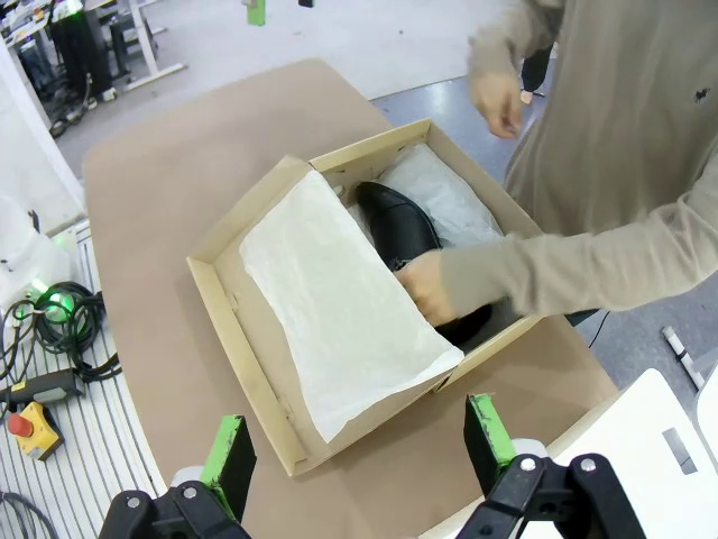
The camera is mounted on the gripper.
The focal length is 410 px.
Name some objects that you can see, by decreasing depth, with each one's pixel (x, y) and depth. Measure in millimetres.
1. black cable: [66, 318]; 643 mm
2. cardboard shoe box: [252, 338]; 537 mm
3. white tissue paper: [459, 218]; 512 mm
4. white tissue paper: [357, 339]; 449 mm

